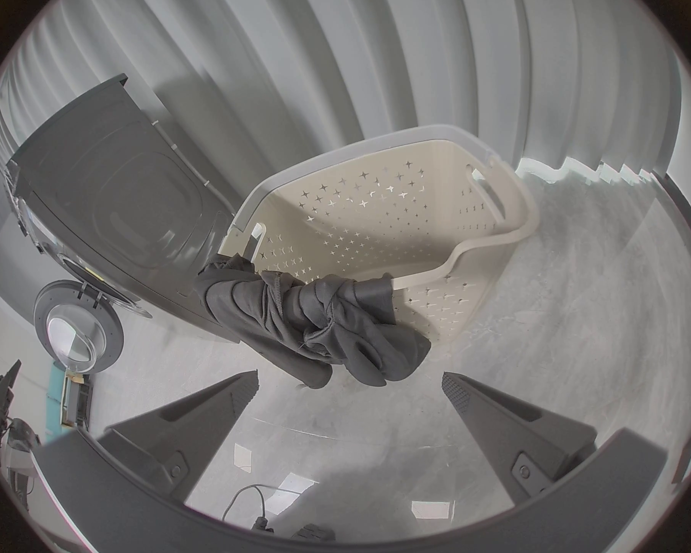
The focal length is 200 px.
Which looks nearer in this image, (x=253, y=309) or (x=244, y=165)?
(x=253, y=309)

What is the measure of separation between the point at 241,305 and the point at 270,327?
0.136 feet

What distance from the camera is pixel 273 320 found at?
188 millimetres

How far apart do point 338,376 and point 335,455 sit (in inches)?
7.38

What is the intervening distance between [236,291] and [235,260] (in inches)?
2.83

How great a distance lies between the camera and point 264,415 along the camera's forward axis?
45.7cm

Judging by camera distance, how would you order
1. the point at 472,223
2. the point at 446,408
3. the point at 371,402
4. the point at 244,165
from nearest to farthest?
the point at 472,223 < the point at 446,408 < the point at 371,402 < the point at 244,165

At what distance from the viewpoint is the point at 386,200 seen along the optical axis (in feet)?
1.221

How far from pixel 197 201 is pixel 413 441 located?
2.697 ft

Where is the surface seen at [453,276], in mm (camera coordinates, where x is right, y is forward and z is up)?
(102, 173, 0)

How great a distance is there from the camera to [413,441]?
32.2 cm

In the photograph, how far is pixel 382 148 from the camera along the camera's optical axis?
290mm

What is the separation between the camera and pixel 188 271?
1.480ft

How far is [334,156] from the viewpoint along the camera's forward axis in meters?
0.310

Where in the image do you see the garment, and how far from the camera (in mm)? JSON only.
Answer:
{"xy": [314, 322], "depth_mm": 192}

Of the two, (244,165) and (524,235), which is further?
(244,165)

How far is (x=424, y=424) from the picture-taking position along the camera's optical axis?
1.094ft

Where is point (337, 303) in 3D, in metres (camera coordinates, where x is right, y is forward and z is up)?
(-0.007, 0.178, -0.024)
